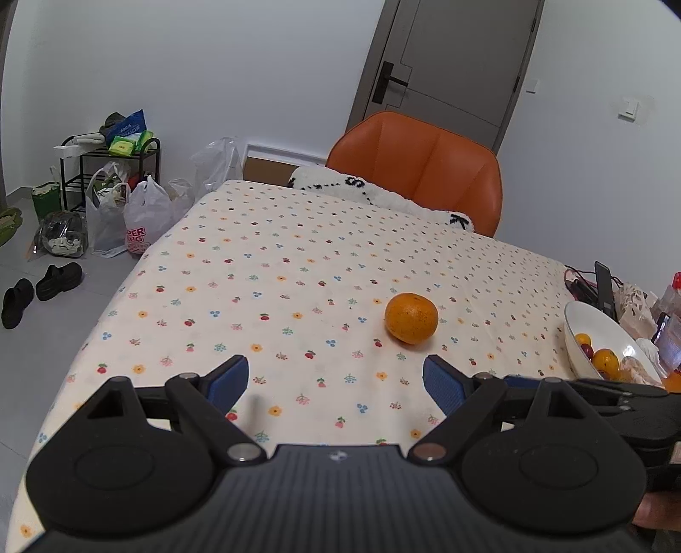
the spot at pixel (305, 24) distance to camera: 118.5 cm
depth reading for the spot at pixel (84, 336): 91.6 cm
distance from camera to the orange at pixel (411, 317): 23.5 cm
depth at the tablecloth at pixel (298, 264): 31.0 cm
the spot at pixel (193, 172) vs the spot at pixel (308, 45) farther: the spot at pixel (193, 172)
